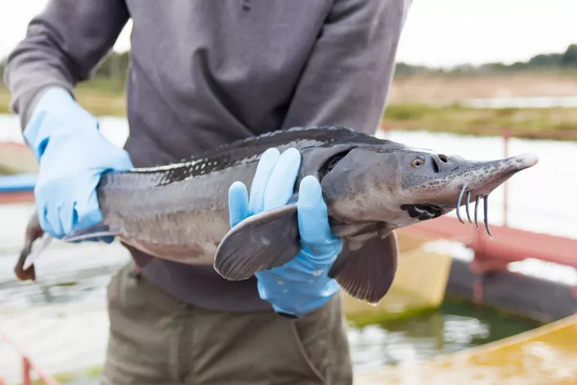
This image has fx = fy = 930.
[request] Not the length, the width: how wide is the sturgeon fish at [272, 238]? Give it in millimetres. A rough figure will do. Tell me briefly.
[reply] 138 millimetres
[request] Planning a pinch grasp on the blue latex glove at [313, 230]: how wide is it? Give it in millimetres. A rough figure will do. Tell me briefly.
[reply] Somewhere near 107 millimetres.
